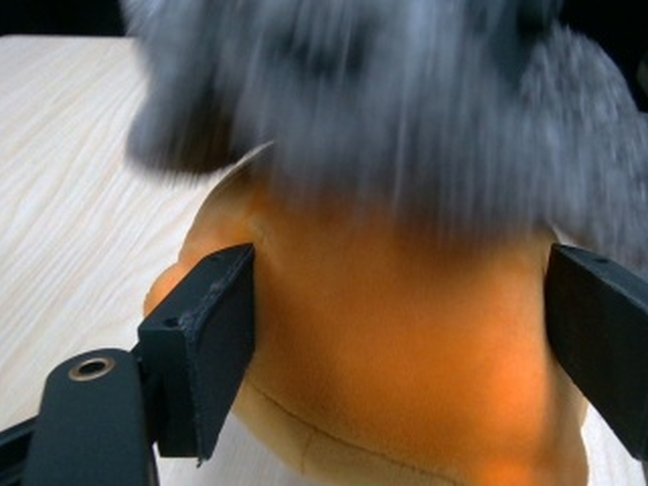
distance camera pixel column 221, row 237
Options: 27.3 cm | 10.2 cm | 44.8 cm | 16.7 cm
10.2 cm
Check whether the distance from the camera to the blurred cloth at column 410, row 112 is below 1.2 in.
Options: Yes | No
No
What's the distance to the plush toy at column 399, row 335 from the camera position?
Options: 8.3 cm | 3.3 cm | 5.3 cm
8.3 cm
